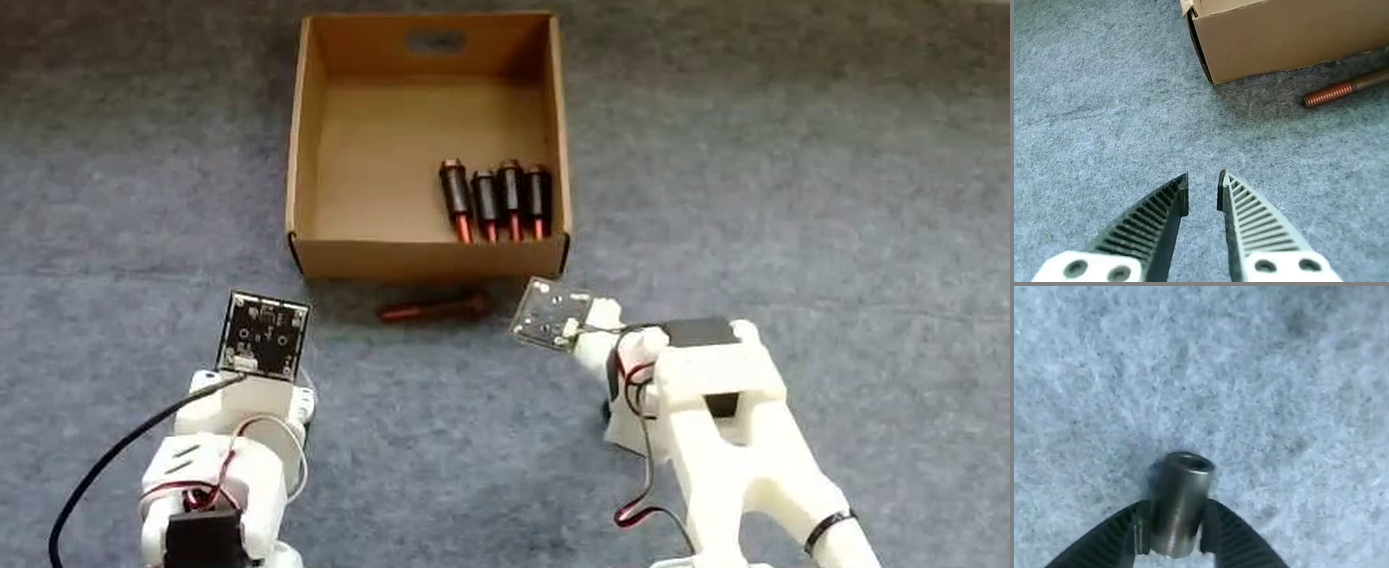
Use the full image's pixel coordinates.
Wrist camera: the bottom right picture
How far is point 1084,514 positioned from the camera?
0.440 feet

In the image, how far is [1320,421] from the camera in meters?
0.13

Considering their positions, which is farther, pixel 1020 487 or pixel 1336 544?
pixel 1336 544

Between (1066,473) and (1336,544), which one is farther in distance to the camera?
(1336,544)

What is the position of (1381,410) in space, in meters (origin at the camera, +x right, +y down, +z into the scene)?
(0.070, -0.006, 0.132)

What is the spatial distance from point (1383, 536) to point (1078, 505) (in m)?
0.14

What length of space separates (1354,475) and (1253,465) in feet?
0.14

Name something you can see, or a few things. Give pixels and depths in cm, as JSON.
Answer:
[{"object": "dark metal sleeve", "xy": [1180, 495], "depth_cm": 10.9}]

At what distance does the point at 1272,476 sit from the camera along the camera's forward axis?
13.8 cm

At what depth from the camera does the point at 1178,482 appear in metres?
0.11

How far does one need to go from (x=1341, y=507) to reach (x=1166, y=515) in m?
0.08

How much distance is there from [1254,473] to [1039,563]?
0.10 meters

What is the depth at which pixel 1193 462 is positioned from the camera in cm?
12.3

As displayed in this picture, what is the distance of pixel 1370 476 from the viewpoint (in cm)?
14.3

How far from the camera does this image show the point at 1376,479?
14.4 centimetres

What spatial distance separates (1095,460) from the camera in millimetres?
126

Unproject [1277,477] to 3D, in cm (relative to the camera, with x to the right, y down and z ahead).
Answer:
(3.1, 2.1, 13.8)
